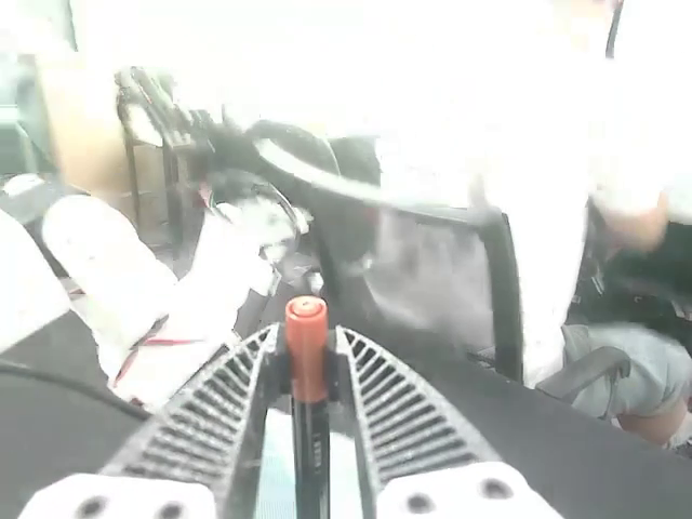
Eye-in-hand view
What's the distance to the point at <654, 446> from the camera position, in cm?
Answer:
44.7 centimeters
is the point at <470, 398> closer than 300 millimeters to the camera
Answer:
no
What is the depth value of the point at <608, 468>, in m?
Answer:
0.423 meters
